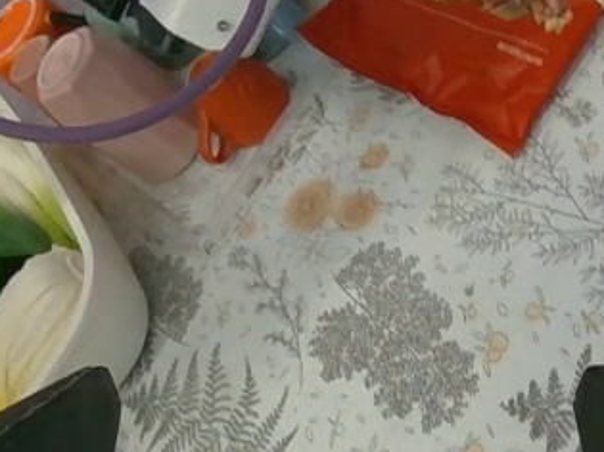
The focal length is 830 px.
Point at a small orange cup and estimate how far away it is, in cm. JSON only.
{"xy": [244, 102], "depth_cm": 58.5}
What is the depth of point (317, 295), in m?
0.523
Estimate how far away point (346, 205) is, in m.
0.538
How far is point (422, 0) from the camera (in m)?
0.541
